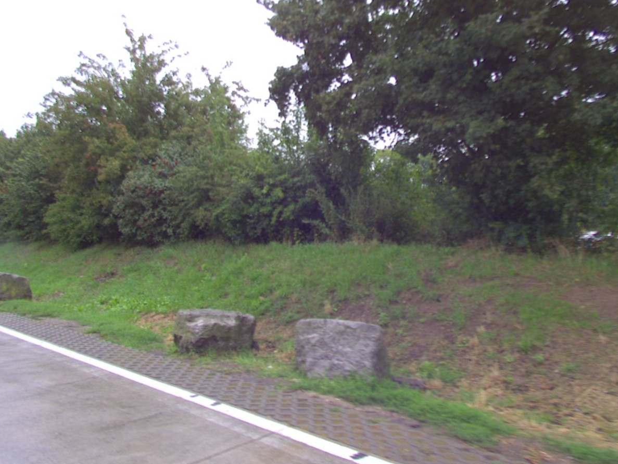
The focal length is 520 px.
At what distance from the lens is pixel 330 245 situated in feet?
36.6

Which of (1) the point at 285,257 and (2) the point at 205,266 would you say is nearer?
(1) the point at 285,257

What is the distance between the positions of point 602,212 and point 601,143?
46.1 inches

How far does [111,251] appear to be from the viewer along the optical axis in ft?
55.8

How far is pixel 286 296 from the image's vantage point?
9544 mm

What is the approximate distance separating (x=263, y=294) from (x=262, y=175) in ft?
13.8

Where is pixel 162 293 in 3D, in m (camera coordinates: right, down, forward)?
(-3.26, 1.32, 11.63)

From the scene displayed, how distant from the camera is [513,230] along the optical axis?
841cm

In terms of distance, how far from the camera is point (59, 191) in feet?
64.8

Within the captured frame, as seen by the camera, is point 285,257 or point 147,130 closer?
point 285,257

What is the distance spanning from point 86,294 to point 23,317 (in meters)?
3.75

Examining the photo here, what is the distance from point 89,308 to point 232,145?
620cm

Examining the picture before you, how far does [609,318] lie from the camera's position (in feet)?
21.0

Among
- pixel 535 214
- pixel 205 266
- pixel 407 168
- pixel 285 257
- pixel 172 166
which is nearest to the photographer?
pixel 535 214

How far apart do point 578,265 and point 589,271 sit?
0.62ft

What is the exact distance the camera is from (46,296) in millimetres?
14529

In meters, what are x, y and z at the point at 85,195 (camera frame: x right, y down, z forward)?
(-7.89, -1.26, 18.46)

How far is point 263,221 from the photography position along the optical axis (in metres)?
12.5

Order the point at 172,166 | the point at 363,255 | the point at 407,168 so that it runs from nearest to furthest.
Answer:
the point at 363,255, the point at 407,168, the point at 172,166

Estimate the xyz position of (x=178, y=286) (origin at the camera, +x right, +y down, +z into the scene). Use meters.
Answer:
(-2.94, 1.20, 11.76)

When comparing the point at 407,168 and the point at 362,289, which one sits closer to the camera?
the point at 362,289

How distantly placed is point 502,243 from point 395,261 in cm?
183

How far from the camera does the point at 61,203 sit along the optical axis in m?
19.1
